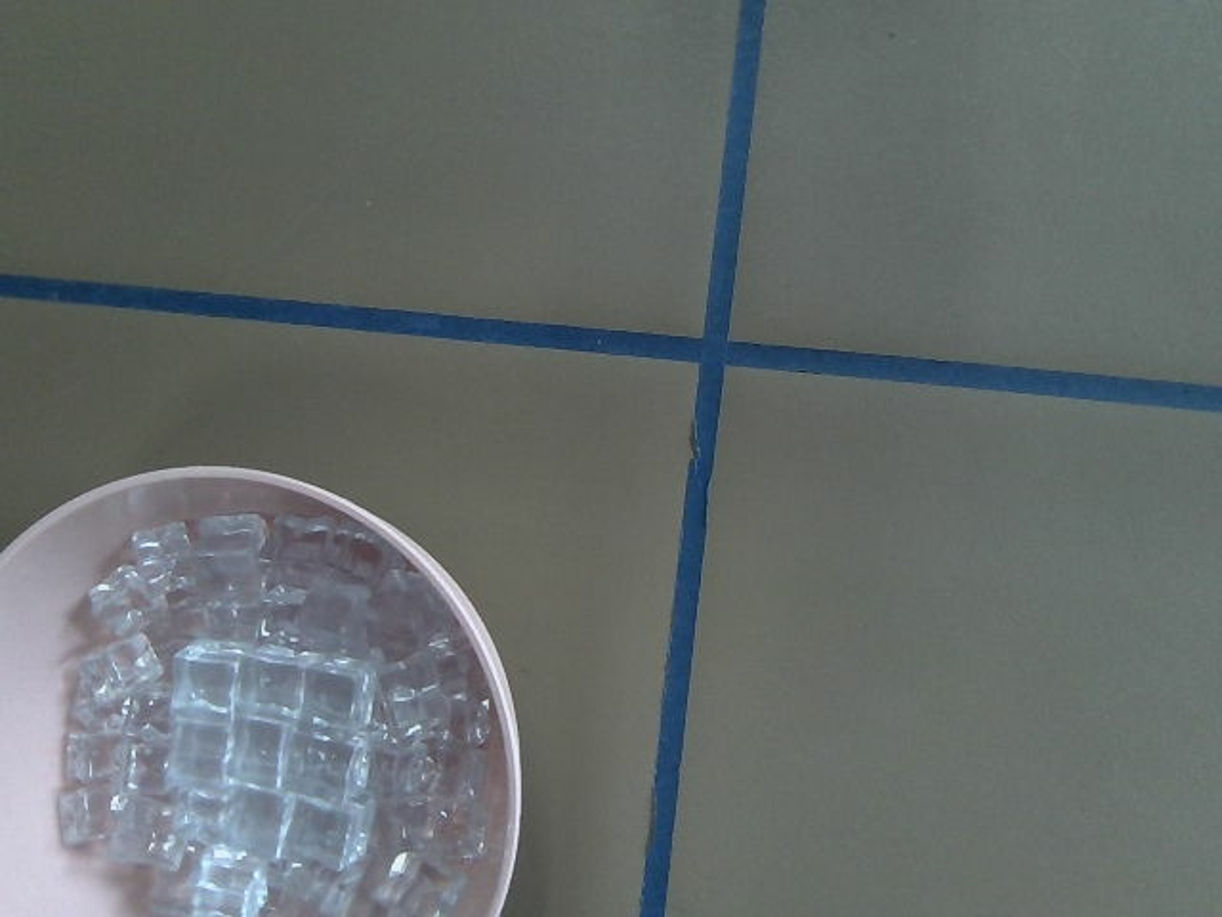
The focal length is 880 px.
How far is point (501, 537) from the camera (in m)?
0.369
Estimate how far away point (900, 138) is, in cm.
35.8
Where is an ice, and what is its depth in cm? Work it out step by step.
Location: (86, 803)
Edges: (83, 788), (89, 842)
Apparent size = √((89 − 83)² + (842 − 788)²) = 54 px
Real size ≈ 2.0 cm
Depth = focal length × real size ÷ apparent size = 880 × 2.0 ÷ 54 = 32.6 cm
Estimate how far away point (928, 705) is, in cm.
35.4
